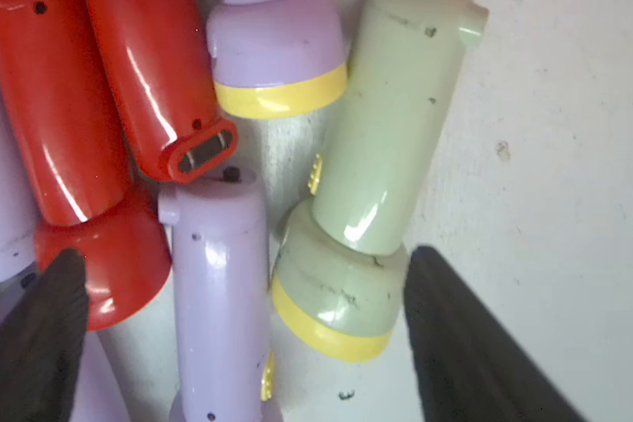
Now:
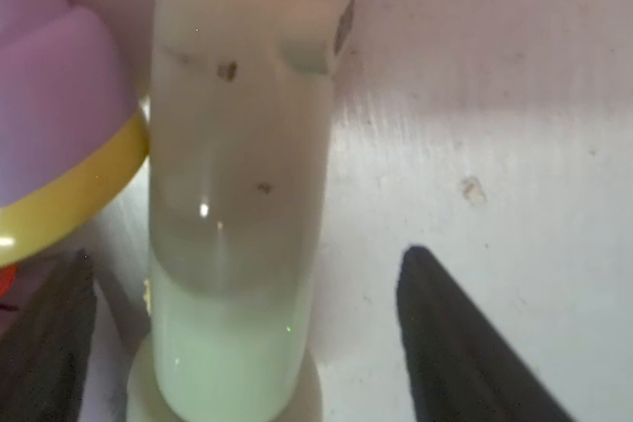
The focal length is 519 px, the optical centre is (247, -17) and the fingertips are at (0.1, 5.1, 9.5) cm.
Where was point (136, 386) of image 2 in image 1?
[299, 229]
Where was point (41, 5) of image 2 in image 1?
out of view
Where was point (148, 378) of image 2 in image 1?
[309, 223]
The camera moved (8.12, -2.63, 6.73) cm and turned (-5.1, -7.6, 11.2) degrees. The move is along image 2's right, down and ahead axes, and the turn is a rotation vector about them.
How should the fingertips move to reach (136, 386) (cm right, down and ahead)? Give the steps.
Match in image 1: (299, 229)
Lens distortion: small
With the camera's turn undone = (299, 229) rotated by (5.1, 7.6, -11.2) degrees = (409, 160)
Disparity in x = 409 − 136 = 273 px
Pixels from centre = 409 − 247 = 162 px
Depth = (focal length × move right − pixels from centre × move ahead) / disparity = (519 × 8.12 − 162 × 6.73) / 273 = (4214.28 − 1090.26) / 273 = 3124.02 / 273 = 11.4 cm
Right of the camera ≈ -2.4 cm
Down from the camera ≈ 8.3 cm
Offset = (right, down, depth) − fingertips = (-2.4, 8.3, 11.4) − (0.1, 5.1, 9.5) = (-2.5, 3.2, 1.9) cm
Between the fingers? no
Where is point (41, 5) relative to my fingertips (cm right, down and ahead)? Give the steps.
Match in image 1: out of view, so can't triangulate
Depth by eye ≈ 9.7 cm
Right of the camera = (x − centre x) × depth / focal length = (41 − 247) × 9.7 / 519 = -3.9 cm
Down from the camera = (y − centre y) × depth / focal length = (5 − (-17)) × 9.7 / 519 = 0.4 cm
Offset = (right, down, depth) − fingertips = (-3.9, 0.4, 9.7) − (0.1, 5.1, 9.5) = (-4.0, -4.7, 0.2) cm
Between the fingers? no
